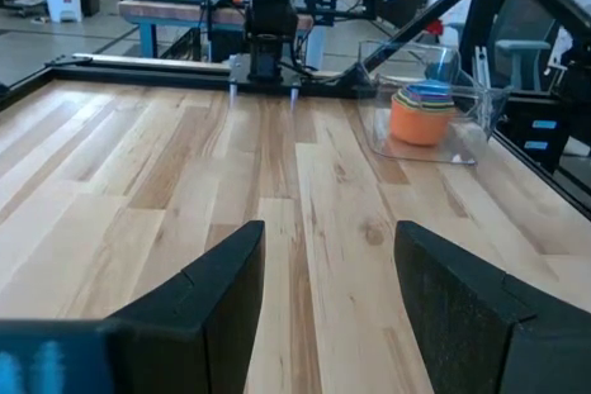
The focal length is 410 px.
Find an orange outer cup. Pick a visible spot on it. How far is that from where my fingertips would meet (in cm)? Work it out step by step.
Where the fingertips would meet: pixel (336, 241), depth: about 11.0 cm
Orange outer cup: pixel (417, 127), depth: about 52.2 cm
Forward = object depth - fingertip depth = 52.2 - 11.0 = 41.2 cm
Right of the fingertips: about 14.2 cm
Down from the fingertips: about -7.3 cm
Distance = sqrt(forward^2 + right^2 + down^2) = sqrt(41.2^2 + 14.2^2 + (-7.3)^2) = 44.2 cm
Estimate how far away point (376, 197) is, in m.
0.455
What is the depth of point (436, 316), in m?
0.083
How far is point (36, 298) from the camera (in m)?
0.289
